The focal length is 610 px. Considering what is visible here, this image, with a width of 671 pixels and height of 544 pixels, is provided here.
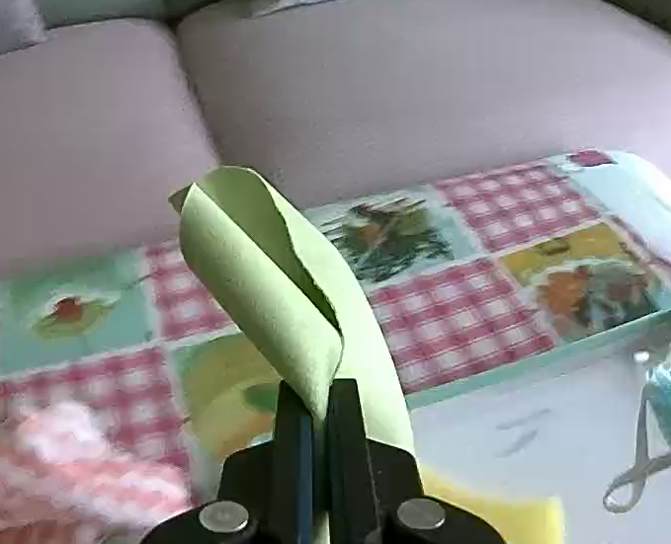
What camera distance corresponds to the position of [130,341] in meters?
0.385

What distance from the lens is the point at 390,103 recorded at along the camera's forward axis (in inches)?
24.21

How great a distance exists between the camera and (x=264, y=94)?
2.122ft

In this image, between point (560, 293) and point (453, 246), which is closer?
point (560, 293)

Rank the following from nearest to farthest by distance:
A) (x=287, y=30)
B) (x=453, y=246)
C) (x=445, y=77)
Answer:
(x=453, y=246), (x=445, y=77), (x=287, y=30)

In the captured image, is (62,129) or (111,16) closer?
(62,129)

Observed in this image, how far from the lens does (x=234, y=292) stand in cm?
12.1

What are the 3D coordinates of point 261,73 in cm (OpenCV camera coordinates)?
(-8.5, -23.1, 67.7)

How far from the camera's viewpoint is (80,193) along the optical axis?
0.507 m

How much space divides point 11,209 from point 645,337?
52.1cm

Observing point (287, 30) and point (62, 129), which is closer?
point (62, 129)

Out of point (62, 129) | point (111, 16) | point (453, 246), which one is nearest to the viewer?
point (453, 246)

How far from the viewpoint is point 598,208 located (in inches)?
19.18

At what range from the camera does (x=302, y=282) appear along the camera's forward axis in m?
0.132

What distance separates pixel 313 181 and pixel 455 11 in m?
0.416

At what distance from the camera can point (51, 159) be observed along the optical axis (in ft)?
1.773

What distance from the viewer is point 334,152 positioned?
0.562 metres

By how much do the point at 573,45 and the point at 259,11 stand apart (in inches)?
17.26

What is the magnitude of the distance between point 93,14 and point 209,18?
18.8cm

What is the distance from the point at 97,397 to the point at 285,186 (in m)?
0.269

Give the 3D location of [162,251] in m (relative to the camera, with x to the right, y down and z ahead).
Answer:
(-0.130, -0.015, 0.445)

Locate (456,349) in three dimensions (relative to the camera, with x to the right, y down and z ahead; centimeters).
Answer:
(7.9, 5.1, 39.0)

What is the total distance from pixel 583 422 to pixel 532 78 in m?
0.461
